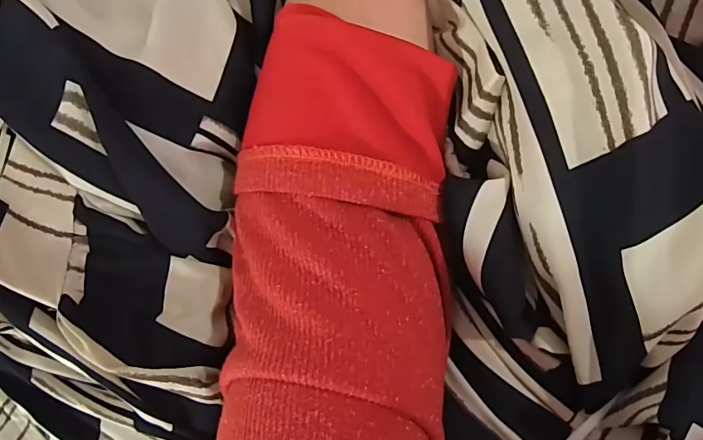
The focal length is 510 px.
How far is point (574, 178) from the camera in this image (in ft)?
0.649

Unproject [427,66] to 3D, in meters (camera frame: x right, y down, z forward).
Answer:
(0.034, -0.070, 0.226)

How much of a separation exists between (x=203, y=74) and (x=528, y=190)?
15.7cm

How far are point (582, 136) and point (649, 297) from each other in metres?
0.074

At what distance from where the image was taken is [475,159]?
0.795ft

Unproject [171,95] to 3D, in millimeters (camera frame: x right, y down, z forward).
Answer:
(-85, -52, 220)

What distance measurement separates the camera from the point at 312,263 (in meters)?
0.200

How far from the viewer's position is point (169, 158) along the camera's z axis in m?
0.219

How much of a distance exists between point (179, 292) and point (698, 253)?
8.97 inches

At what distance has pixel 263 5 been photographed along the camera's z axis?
0.814ft

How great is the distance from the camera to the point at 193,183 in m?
0.230

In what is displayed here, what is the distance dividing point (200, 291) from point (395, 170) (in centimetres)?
10.8

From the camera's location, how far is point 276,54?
0.750ft

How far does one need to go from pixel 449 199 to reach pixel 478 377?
9.2cm

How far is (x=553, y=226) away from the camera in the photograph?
20.0cm

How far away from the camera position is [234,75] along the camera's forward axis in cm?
23.7

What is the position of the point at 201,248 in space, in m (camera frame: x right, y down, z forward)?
(-0.070, 0.015, 0.230)
